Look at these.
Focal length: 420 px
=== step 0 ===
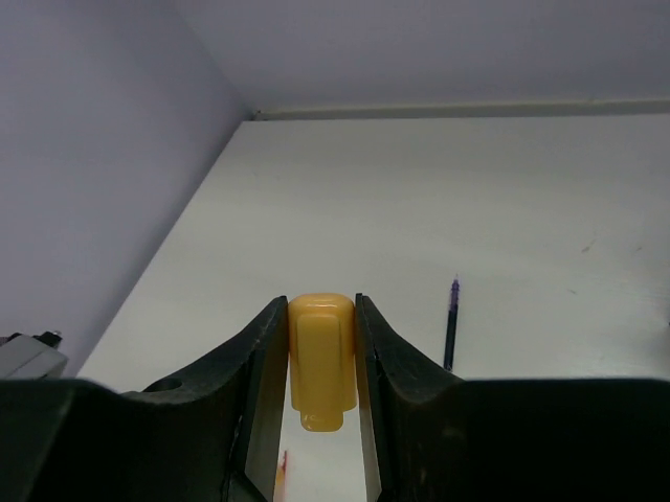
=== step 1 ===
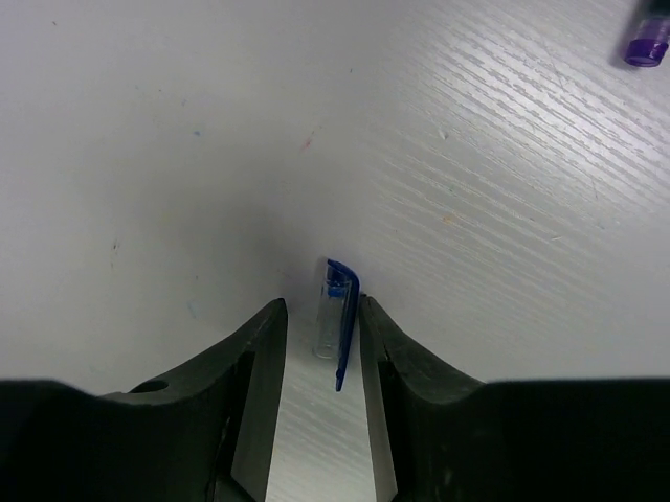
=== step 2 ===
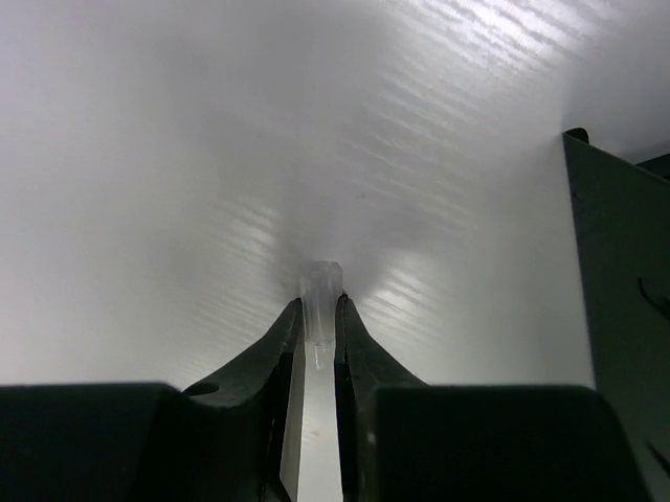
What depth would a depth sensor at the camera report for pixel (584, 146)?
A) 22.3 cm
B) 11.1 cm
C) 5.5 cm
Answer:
B
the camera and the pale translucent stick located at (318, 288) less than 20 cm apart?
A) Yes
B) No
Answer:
A
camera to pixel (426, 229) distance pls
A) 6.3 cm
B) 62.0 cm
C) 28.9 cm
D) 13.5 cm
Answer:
D
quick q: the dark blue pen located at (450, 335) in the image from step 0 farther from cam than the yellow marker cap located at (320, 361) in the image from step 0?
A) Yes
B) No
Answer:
A
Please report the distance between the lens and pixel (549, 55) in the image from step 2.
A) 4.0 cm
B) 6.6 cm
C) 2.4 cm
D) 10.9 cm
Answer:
D
